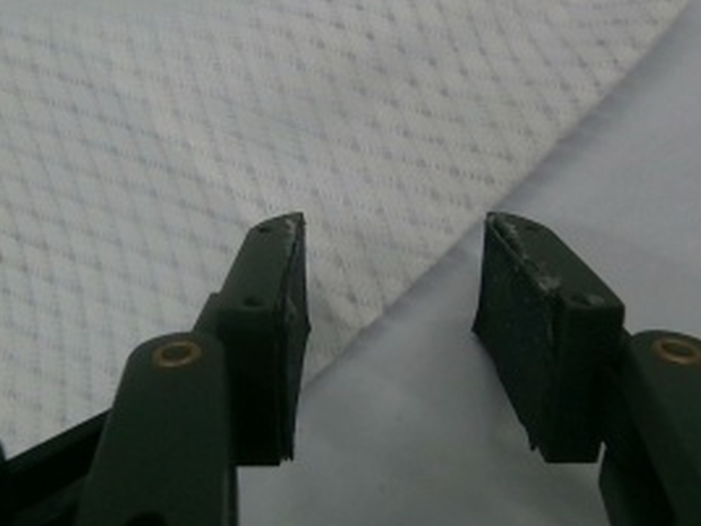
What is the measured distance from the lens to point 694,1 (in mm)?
134

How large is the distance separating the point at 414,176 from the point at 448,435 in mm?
61

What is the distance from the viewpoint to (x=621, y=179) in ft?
0.430

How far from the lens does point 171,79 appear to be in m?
0.155

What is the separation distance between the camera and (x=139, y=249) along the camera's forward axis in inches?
5.67

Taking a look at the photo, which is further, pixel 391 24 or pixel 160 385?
pixel 391 24

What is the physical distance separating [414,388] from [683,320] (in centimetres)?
5.8

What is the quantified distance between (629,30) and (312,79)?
0.265 ft

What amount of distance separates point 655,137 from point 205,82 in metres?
0.115

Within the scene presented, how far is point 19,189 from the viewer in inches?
6.08

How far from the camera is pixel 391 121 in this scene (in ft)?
0.472

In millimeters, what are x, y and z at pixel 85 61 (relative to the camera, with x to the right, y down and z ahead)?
(-75, -57, 160)

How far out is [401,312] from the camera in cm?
13.3

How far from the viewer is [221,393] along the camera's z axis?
64mm

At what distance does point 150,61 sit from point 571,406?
0.139 meters

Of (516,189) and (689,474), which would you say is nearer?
(689,474)

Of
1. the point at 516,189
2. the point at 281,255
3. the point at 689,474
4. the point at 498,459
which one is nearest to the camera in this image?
the point at 689,474

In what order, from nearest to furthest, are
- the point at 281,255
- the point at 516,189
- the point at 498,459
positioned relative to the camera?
the point at 281,255, the point at 498,459, the point at 516,189

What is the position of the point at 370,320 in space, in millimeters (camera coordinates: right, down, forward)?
(5, 13, 132)

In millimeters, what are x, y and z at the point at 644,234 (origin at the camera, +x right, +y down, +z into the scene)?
(66, -6, 125)

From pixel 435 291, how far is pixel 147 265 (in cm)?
7.1

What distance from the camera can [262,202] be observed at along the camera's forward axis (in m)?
0.144
